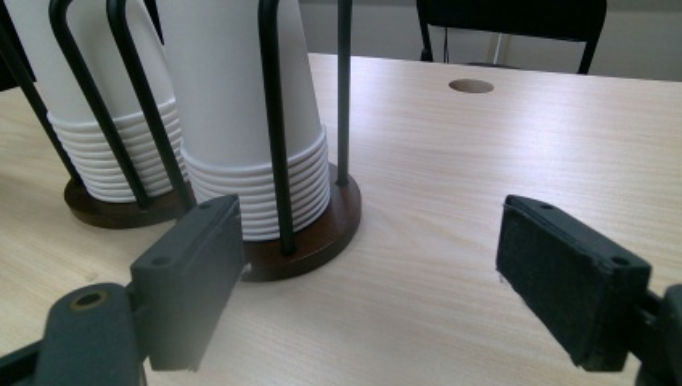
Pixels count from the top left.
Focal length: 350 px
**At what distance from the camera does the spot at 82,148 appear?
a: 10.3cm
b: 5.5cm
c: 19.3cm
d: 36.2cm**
c

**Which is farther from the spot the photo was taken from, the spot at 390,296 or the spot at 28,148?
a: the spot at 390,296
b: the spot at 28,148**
b

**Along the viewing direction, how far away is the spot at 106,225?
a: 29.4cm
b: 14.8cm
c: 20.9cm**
c

